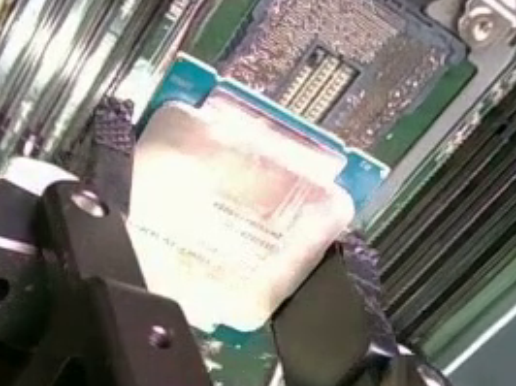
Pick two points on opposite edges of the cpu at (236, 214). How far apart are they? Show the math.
True size ~ 4.2 cm
Edges: (134, 156), (318, 261)
Apparent size = sqrt((318 - 134)**2 + (261 - 156)**2) = 212 px
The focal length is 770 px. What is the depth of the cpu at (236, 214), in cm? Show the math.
Depth = focal length * true size / apparent size = 770 * 4.2 / 212 = 15.3 cm
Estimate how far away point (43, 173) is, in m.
0.123
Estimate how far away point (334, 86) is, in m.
0.199
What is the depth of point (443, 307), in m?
0.240
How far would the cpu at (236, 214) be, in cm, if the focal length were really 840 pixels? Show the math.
Depth = focal length * true size / apparent size = 840 * 4.2 / 212 = 16.6 cm
